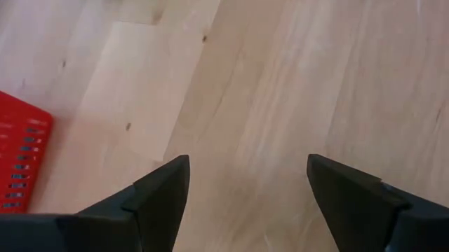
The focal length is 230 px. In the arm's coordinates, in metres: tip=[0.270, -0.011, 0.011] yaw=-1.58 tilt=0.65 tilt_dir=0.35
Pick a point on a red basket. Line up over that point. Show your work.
Red basket: at (25, 121)
Where the gripper would land: (254, 171)
Gap right in the picture ≈ -0.171 m
Gap up in the picture ≈ 0.038 m
Picture right, in the arm's axes = (cos(yaw), sin(yaw)) = (cos(-1.58), sin(-1.58)) = (-0.009, -1.000)
Picture up, in the arm's axes = (-sin(yaw), cos(yaw)) = (1.000, -0.009)
Move = gap right * picture right + gap up * picture up = -0.171 * (-0.009, -1.000) + 0.038 * (1.000, -0.009) = (0.040, 0.171) m
Goal = tip + move = (0.270, -0.011) + (0.040, 0.171) = (0.310, 0.160) m
Distance to move = sqrt(0.040^2 + 0.171^2) = 0.176 m
Lined up before moving (within 0.02 m)? 0.176 >= 0.02, so no
